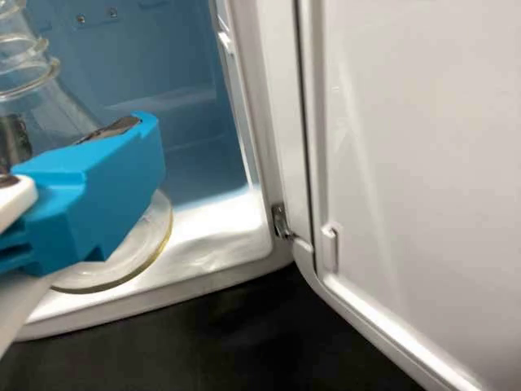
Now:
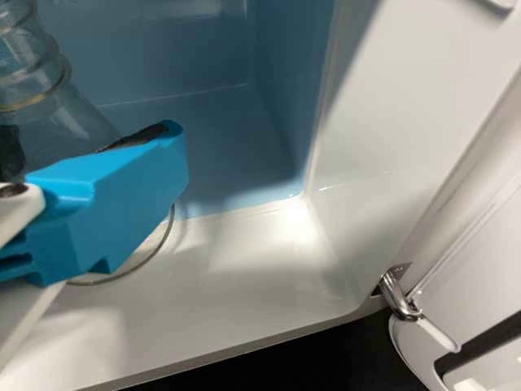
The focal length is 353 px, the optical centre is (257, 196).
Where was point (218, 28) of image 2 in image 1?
[196, 102]
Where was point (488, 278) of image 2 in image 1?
[295, 187]
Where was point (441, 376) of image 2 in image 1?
[322, 281]
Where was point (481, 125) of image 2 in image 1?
[249, 103]
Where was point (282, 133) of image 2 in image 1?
[238, 158]
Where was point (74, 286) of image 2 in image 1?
hidden
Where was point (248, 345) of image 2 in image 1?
[202, 276]
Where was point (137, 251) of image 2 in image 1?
[140, 233]
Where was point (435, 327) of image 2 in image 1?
[301, 240]
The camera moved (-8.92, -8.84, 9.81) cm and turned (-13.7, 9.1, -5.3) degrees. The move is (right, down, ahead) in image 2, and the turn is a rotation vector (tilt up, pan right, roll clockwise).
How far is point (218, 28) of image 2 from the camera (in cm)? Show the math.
Same point in image 1: (196, 102)
Lens distortion: small
With the camera's turn undone = (196, 102) rotated by (13.7, -9.1, 5.3) degrees = (141, -12)
Disparity in x = 141 - 218 = -77 px
Pixels from centre = 141 - 257 = -116 px
Depth = (focal length * move right - pixels from centre * move ahead) / disparity = (353 * (-8.92) - (-116) * 9.81) / (-77) = (-3148.76 - (-1137.96)) / (-77) = -2010.8 / (-77) = 26.1 cm
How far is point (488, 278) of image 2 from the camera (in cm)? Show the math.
Same point in image 1: (295, 187)
Lens distortion: small
With the camera's turn undone = (295, 187) rotated by (13.7, -9.1, 5.3) degrees = (244, 102)
Disparity in x = 244 - 488 = -244 px
Pixels from centre = 244 - 257 = -13 px
Depth = (focal length * move right - pixels from centre * move ahead) / disparity = (353 * (-8.92) - (-13) * 9.81) / (-244) = (-3148.76 - (-127.53)) / (-244) = -3021.23 / (-244) = 12.4 cm
